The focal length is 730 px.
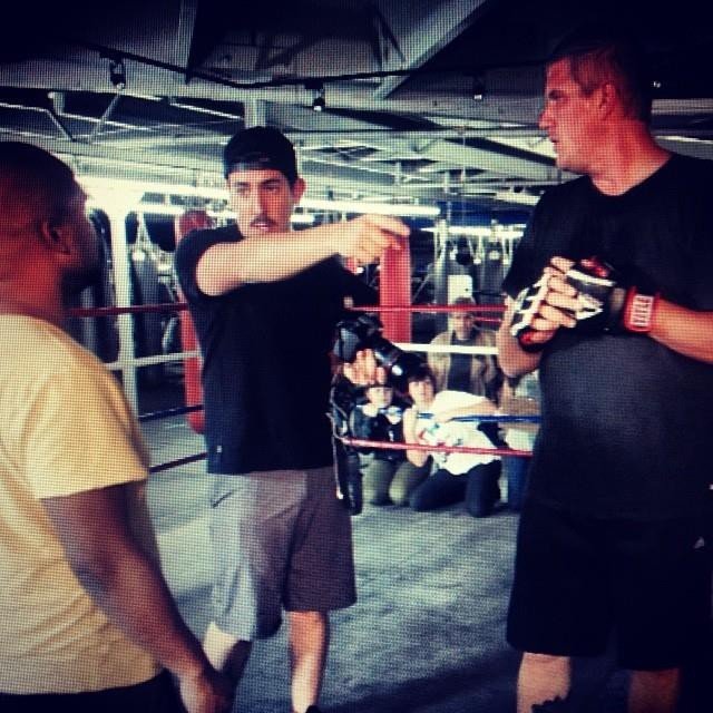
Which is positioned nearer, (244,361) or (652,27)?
(244,361)

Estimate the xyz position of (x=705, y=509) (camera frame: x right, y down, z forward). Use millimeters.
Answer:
(665, 292, 1382)

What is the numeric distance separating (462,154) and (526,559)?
528 centimetres

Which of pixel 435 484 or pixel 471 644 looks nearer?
pixel 471 644

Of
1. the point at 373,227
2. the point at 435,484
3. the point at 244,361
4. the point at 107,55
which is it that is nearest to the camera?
the point at 373,227

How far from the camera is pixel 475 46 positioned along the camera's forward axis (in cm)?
360

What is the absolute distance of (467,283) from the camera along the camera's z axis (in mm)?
7562

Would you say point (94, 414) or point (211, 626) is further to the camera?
point (211, 626)

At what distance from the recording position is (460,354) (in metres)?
5.18

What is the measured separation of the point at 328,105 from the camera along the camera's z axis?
12.8ft

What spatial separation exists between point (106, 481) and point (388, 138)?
4.43m

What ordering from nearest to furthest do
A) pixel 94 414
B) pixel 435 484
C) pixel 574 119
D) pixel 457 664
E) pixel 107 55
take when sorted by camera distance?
pixel 94 414 → pixel 574 119 → pixel 457 664 → pixel 107 55 → pixel 435 484

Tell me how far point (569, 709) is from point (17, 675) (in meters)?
1.59

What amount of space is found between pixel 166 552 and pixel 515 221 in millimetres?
11188

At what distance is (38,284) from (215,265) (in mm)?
579

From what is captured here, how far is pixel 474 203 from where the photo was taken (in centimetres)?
1220

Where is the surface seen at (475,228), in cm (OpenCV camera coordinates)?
(200, -215, 1225)

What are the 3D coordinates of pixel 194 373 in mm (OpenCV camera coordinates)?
(-1271, 135, 5688)

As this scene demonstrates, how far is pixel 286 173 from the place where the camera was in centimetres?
173

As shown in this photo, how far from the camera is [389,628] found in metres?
2.52

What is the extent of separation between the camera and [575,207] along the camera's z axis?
4.77 ft

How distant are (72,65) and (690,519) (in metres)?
3.19

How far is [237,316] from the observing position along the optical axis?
166cm
